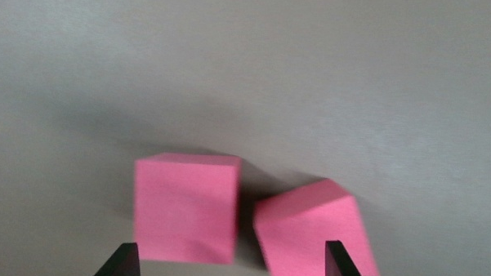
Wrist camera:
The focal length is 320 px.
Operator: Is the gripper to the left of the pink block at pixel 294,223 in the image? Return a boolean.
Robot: true
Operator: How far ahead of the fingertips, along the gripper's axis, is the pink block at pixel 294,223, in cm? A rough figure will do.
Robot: 2
